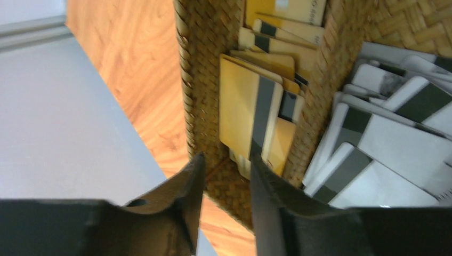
Facing the lens head-on, would the brown woven tray at 409,24 be off to your left or right? Answer: left
Moving the brown woven tray at 409,24 the least distance sideways to touch a side border, which border, right or left, would it touch? Answer: right
